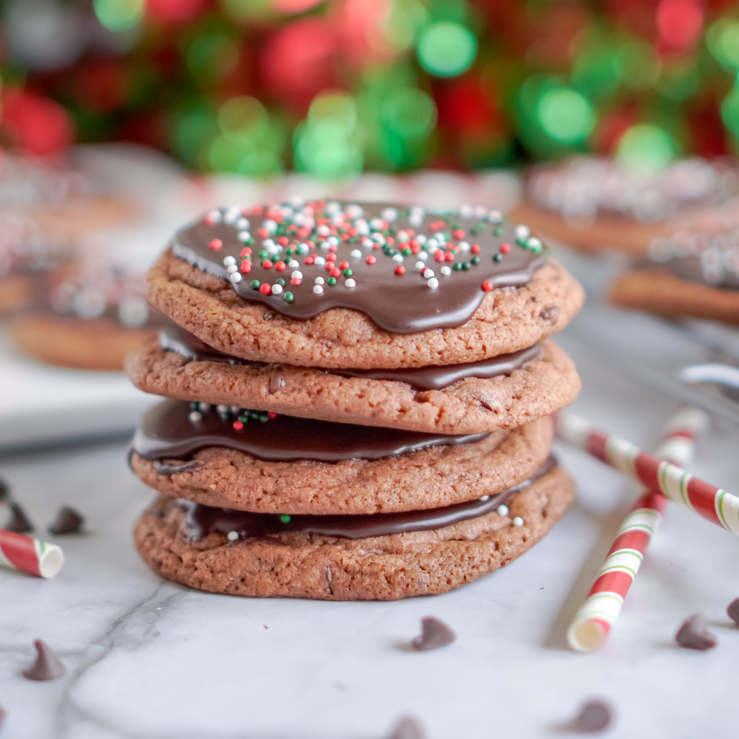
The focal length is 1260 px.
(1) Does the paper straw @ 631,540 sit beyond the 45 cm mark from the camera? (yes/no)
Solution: no
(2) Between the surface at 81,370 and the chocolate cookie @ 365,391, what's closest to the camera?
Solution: the chocolate cookie @ 365,391
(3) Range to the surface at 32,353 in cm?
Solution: 30.8 cm
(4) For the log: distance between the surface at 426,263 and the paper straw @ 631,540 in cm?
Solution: 5.9 cm
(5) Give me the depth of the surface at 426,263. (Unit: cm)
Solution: 20.9 cm
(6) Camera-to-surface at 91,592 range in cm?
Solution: 21.0 cm
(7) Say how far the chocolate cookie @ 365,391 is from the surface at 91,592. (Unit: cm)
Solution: 5.9 cm
